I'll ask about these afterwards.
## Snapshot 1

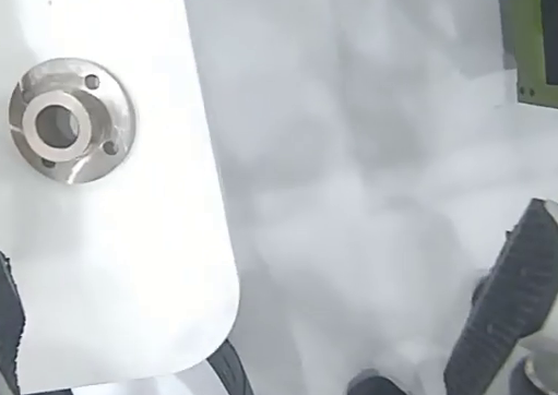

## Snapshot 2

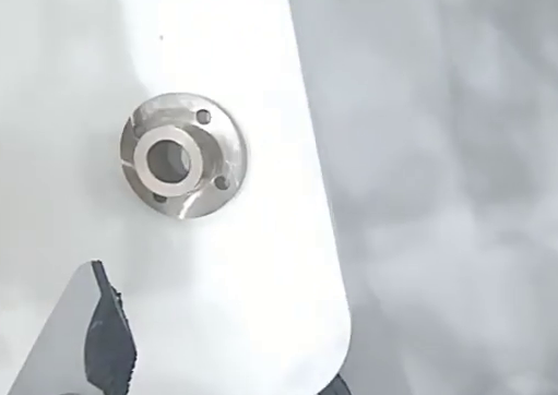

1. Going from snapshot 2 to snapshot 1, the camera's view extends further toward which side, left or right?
right
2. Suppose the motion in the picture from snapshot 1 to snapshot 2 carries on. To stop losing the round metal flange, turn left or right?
right
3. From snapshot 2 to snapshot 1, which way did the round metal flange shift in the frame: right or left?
left
